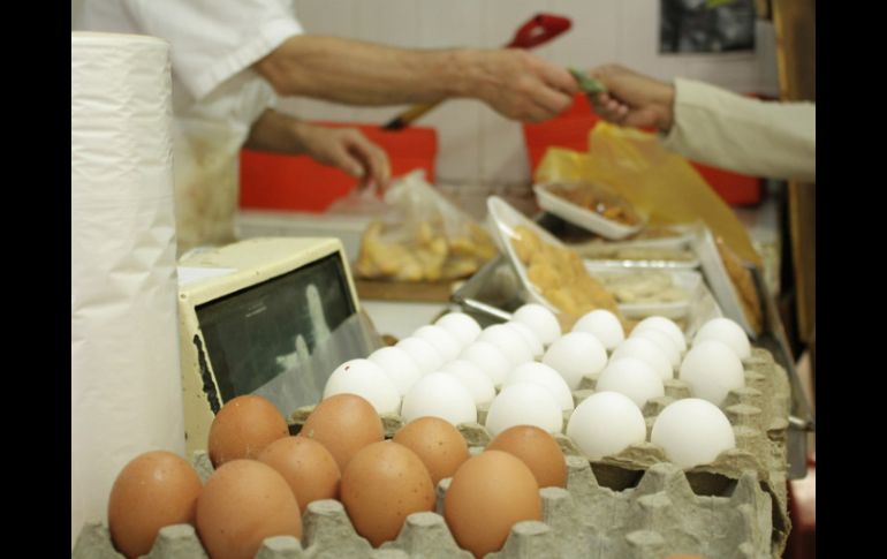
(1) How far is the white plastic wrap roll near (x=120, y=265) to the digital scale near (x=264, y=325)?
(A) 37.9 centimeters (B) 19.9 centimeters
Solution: (B) 19.9 centimeters
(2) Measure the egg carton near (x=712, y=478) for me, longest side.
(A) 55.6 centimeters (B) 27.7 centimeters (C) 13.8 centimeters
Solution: (B) 27.7 centimeters
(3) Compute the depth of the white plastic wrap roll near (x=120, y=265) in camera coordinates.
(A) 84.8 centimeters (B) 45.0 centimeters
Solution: (A) 84.8 centimeters
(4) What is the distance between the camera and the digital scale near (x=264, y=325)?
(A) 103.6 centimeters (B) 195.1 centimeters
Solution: (A) 103.6 centimeters
